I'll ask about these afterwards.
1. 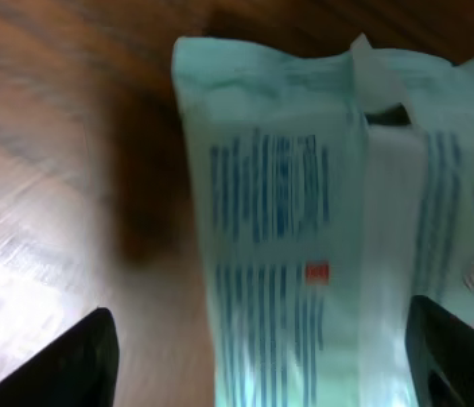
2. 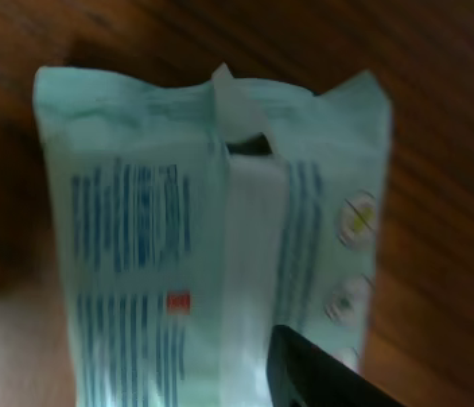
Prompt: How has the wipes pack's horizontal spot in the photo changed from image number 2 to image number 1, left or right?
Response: right

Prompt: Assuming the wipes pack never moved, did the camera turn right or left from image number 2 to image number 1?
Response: left

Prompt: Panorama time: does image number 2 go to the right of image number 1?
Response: yes

